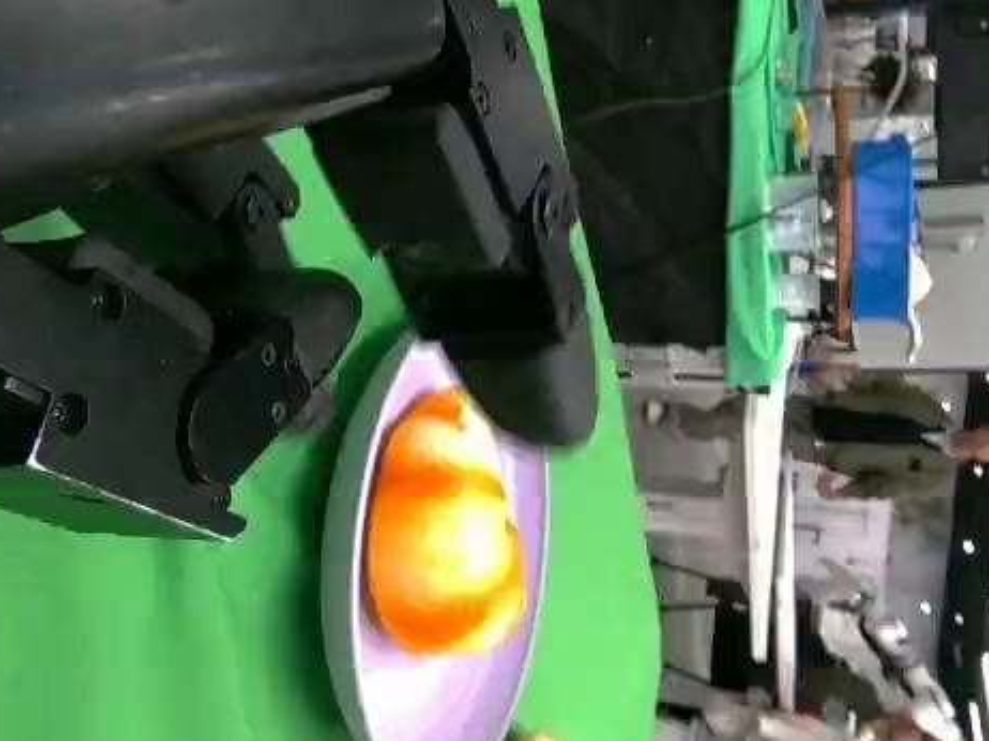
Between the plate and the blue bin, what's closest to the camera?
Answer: plate
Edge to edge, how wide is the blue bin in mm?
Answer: 69
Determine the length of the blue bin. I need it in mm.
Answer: 237
